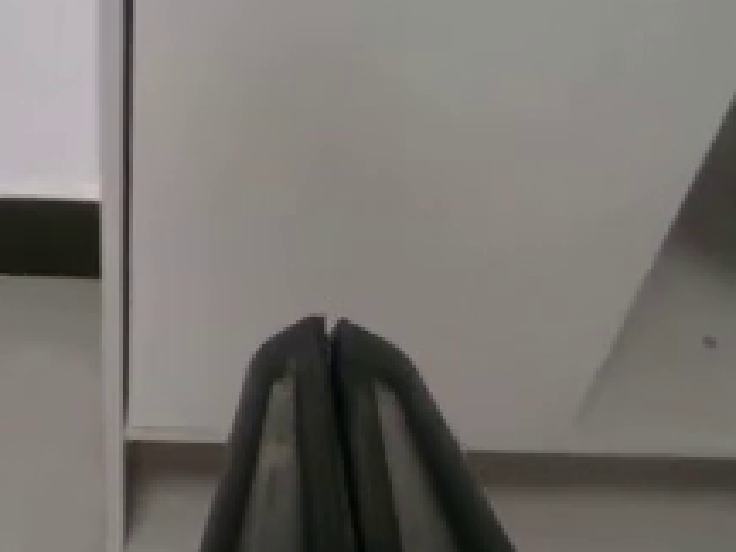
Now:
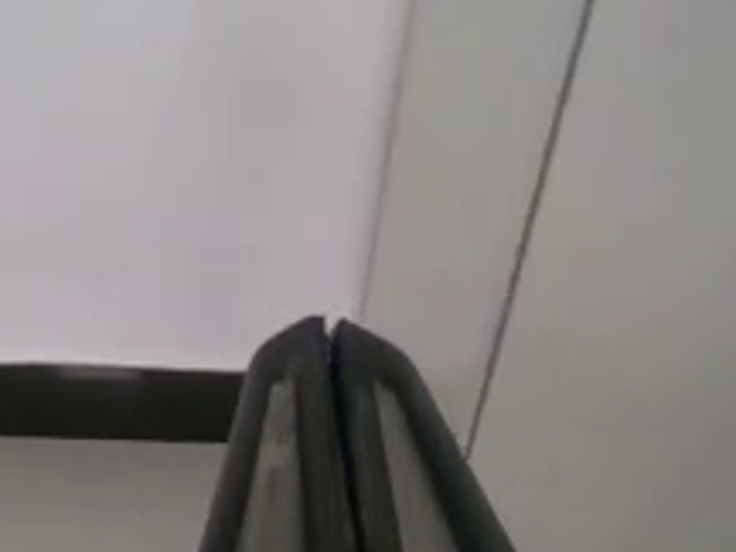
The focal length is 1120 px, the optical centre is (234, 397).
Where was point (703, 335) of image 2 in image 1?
[356, 174]
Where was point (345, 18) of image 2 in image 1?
out of view
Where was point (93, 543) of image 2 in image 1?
out of view
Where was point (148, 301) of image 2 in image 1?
out of view
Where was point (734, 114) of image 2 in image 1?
out of view
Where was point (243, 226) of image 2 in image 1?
out of view
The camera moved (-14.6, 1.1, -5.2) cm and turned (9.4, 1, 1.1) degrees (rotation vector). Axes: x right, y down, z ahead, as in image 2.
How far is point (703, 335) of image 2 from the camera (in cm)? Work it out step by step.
Same point in image 1: (356, 174)
Lens distortion: small
With the camera's turn undone = (356, 174) rotated by (-9.4, -1, -1.1) degrees = (332, 359)
Parallax in x = 332 - 703 = -371 px
Pixels from centre = 332 - 234 = 98 px
Depth = (focal length · move right - pixels from centre · move ahead) / parallax = (1120 · (-14.6) - 98 · (-5.2)) / (-371) = (-16352 - (-509.6)) / (-371) = -15842.4 / (-371) = 42.7 cm
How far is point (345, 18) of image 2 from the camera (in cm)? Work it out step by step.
Same point in image 1: out of view, so can't triangulate
Depth by eye ≈ 54.0 cm
